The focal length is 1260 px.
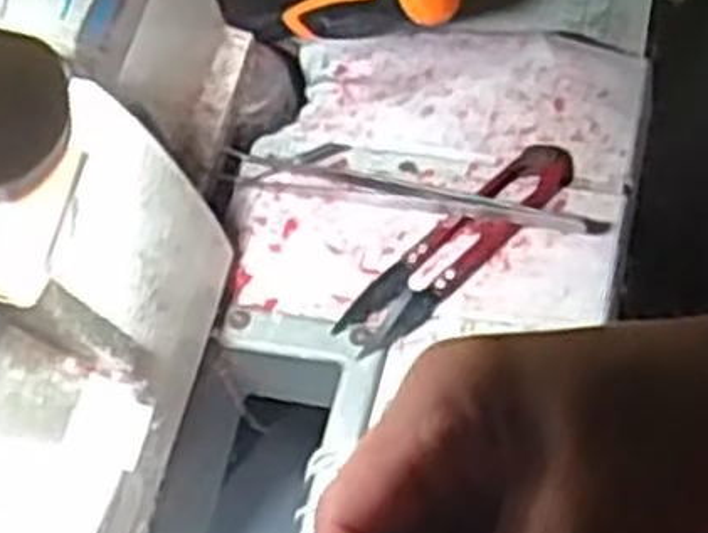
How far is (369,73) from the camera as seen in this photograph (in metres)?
0.494

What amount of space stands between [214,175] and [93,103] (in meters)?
0.107

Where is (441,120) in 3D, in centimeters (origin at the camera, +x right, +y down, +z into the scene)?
(3.3, -5.5, 47.5)

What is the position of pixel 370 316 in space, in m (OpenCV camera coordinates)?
(0.006, 0.018, 0.452)

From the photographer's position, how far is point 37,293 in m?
0.345

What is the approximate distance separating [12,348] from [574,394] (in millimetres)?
184

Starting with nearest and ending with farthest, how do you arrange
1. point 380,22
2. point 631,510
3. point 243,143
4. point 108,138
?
1. point 631,510
2. point 108,138
3. point 380,22
4. point 243,143

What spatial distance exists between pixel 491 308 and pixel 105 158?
0.145 meters

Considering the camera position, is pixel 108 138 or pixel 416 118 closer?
pixel 108 138

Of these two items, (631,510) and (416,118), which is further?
(416,118)

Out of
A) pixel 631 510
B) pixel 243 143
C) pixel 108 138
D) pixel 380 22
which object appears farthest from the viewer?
pixel 243 143

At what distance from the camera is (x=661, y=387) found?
252mm

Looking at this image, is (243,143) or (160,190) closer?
(160,190)

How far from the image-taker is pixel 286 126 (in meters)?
0.497

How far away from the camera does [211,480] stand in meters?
0.474

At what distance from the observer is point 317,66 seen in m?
0.512

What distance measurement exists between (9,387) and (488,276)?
0.170 meters

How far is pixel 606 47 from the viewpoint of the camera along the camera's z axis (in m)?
0.488

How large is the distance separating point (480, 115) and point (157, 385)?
0.522 ft

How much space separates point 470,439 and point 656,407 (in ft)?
0.128

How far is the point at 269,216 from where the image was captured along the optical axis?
0.473m

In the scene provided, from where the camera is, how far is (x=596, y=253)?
1.481 feet

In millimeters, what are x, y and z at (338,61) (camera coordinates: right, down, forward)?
(-5, -81, 502)
